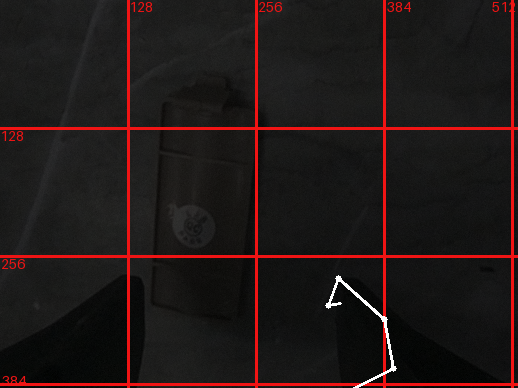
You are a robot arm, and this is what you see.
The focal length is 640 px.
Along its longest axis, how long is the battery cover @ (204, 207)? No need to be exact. About 6 cm.
